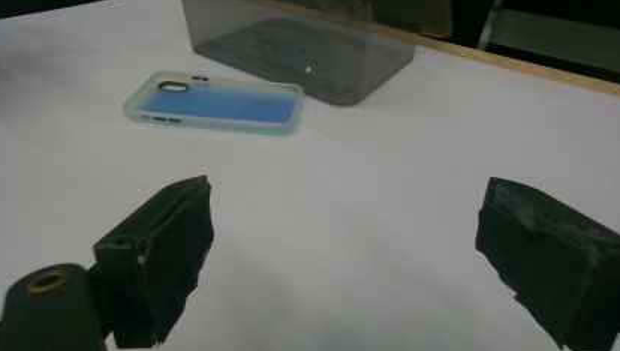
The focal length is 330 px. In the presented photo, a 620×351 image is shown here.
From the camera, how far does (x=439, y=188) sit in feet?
0.729

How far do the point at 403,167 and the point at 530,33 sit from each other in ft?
5.326

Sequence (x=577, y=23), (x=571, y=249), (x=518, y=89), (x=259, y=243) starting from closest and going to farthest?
(x=571, y=249)
(x=259, y=243)
(x=518, y=89)
(x=577, y=23)

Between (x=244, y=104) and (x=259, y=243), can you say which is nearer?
(x=259, y=243)

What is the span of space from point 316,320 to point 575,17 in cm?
180.9

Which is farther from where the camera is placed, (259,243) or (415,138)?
(415,138)

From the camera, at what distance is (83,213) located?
0.198 m

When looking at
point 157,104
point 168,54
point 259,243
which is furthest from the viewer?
point 168,54

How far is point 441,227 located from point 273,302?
0.358ft

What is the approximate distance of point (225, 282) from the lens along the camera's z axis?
16.7cm

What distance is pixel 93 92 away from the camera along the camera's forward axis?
0.308 m

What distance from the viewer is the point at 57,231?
0.188m

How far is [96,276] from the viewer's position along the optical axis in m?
0.063

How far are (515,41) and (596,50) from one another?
29.8cm

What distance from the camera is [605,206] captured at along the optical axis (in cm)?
21.3

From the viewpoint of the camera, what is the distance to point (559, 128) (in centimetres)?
28.2

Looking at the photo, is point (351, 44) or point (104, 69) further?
point (104, 69)

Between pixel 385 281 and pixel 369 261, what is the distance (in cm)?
1.4

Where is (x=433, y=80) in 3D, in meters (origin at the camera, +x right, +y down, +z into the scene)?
(0.132, -0.101, 0.346)

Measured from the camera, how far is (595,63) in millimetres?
1368

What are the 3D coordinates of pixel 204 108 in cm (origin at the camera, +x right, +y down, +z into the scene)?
(-9.4, -5.9, 29.1)

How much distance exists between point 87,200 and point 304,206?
0.138 metres

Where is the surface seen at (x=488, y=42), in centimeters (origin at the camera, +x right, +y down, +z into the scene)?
(84.7, -62.8, 152.9)
